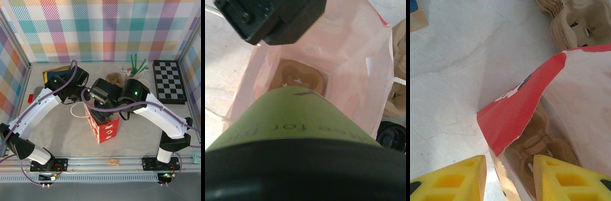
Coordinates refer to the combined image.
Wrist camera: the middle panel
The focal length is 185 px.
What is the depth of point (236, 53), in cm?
42.1
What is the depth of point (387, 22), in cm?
47.0
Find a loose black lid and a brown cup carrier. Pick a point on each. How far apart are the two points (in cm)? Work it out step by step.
Loose black lid: pixel (392, 136), depth ≈ 42.1 cm
Brown cup carrier: pixel (296, 77), depth ≈ 42.2 cm
Difference across the image ≈ 25.8 cm
Depth difference = 42.2 - 42.1 = 0.1 cm
Straight-line distance = sqrt(difference across the image^2 + depth difference^2) = sqrt(25.8^2 + 0.1^2) = 25.8 cm
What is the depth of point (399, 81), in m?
0.389
